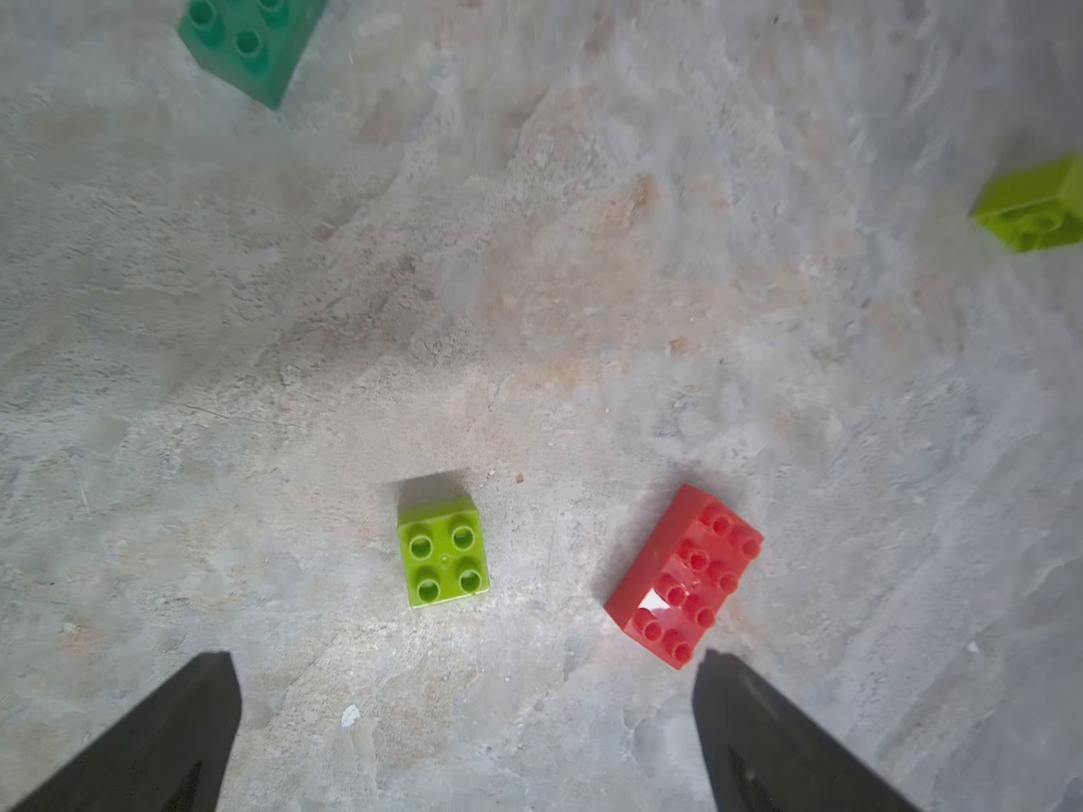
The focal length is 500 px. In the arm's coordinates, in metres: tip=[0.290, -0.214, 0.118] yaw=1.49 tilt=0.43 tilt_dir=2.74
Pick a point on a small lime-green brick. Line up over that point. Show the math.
Small lime-green brick: at (443, 553)
Going straight down, the gripper lands at: (434, 521)
Error right in the image ≈ 0.004 m
Error up in the image ≈ -0.012 m
Image right, in the arm's axes = (cos(yaw), sin(yaw)) = (cos(1.49), sin(1.49)) = (0.081, 0.997)
Image up, in the arm's axes = (-sin(yaw), cos(yaw)) = (-0.997, 0.081)
Move = error right * image right + error up * image up = 0.004 * (0.081, 0.997) + (-0.012) * (-0.997, 0.081) = (0.012, 0.003) m
New position = tip + move = (0.290, -0.214) + (0.012, 0.003) = (0.302, -0.211) m
Length of the move = sqrt(0.012^2 + 0.003^2) = 0.012 m
Lined up before the move (within 0.02 m)? 0.012 < 0.02, so yes
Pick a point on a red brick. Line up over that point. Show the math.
Red brick: at (685, 577)
Going straight down, the gripper lands at: (434, 521)
Error right in the image ≈ 0.102 m
Error up in the image ≈ -0.027 m
Image right, in the arm's axes = (cos(yaw), sin(yaw)) = (cos(1.49), sin(1.49)) = (0.081, 0.997)
Image up, in the arm's axes = (-sin(yaw), cos(yaw)) = (-0.997, 0.081)
Move = error right * image right + error up * image up = 0.102 * (0.081, 0.997) + (-0.027) * (-0.997, 0.081) = (0.035, 0.100) m
New position = tip + move = (0.290, -0.214) + (0.035, 0.100) = (0.325, -0.114) m
Length of the move = sqrt(0.035^2 + 0.100^2) = 0.106 m
Lined up before the move (within 0.02 m)? 0.106 >= 0.02, so no
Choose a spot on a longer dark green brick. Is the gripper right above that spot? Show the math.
Longer dark green brick: at (266, 7)
Going straight down, the gripper lands at: (434, 521)
Error right in the image ≈ -0.053 m
Error up in the image ≈ 0.163 m
Image right, in the arm's axes = (cos(yaw), sin(yaw)) = (cos(1.49), sin(1.49)) = (0.081, 0.997)
Image up, in the arm's axes = (-sin(yaw), cos(yaw)) = (-0.997, 0.081)
Move = error right * image right + error up * image up = -0.053 * (0.081, 0.997) + 0.163 * (-0.997, 0.081) = (-0.167, -0.040) m
New position = tip + move = (0.290, -0.214) + (-0.167, -0.040) = (0.123, -0.254) m
Length of the move = sqrt((-0.167)^2 + (-0.040)^2) = 0.172 m
Lined up (within 0.02 m)? 0.172 >= 0.02, so no
